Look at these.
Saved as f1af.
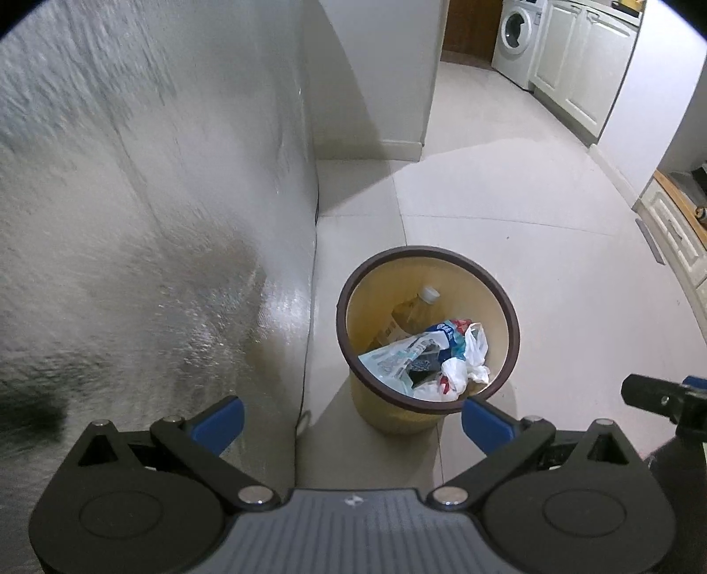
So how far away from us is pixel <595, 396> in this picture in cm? 63.0
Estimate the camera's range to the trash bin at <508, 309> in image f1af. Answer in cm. 43.2
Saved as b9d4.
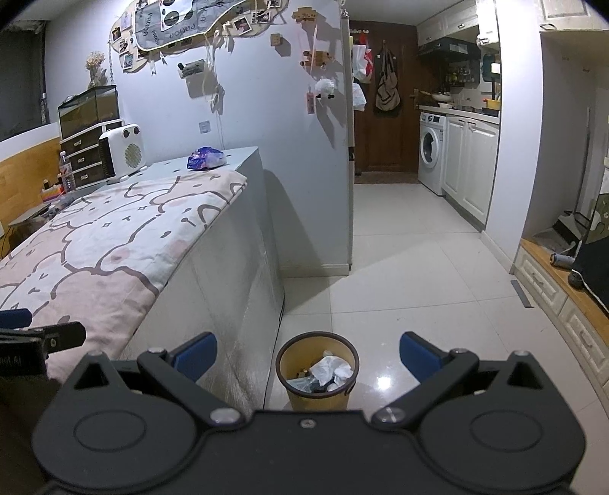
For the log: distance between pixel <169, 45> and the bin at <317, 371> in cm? 154.7
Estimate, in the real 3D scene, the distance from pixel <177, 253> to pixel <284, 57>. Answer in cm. 107.7
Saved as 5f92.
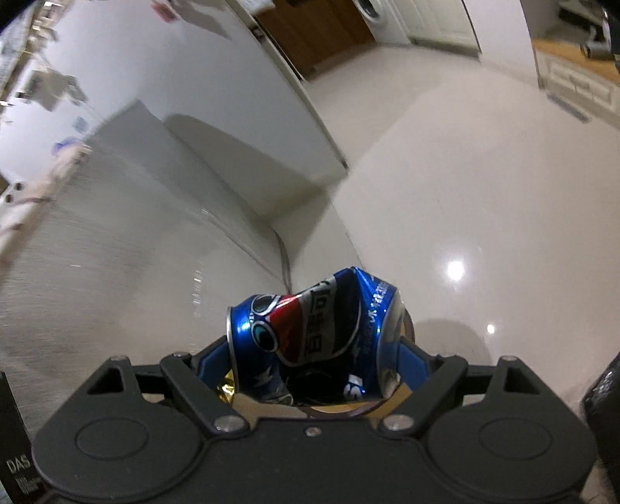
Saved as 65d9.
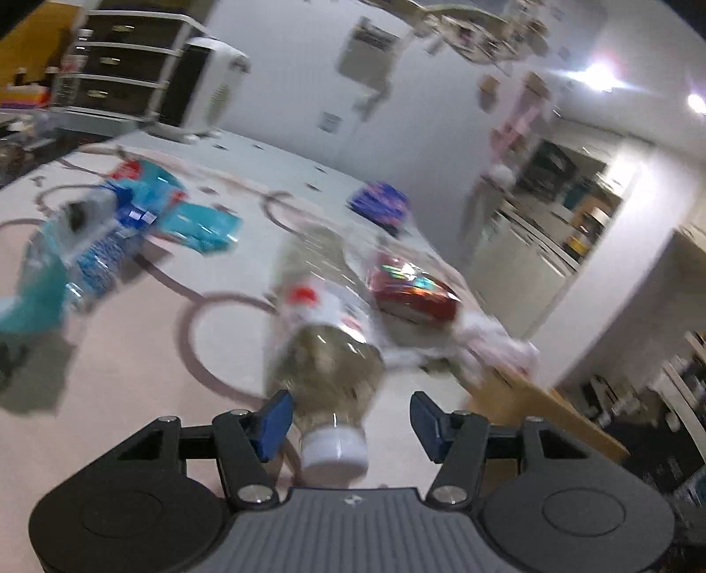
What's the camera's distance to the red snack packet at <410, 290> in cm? 29.0
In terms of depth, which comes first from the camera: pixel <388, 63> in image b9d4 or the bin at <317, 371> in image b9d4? bin at <317, 371> in image b9d4
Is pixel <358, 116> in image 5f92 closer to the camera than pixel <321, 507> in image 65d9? no
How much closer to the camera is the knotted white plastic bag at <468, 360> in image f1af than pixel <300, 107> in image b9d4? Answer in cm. 69.1
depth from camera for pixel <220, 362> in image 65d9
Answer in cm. 20.1
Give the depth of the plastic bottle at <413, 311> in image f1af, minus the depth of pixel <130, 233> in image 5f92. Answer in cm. 11.2
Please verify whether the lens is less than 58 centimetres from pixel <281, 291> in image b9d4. no
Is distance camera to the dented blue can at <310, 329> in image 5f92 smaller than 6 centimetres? no
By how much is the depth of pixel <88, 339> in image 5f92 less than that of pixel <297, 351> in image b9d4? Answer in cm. 63.2
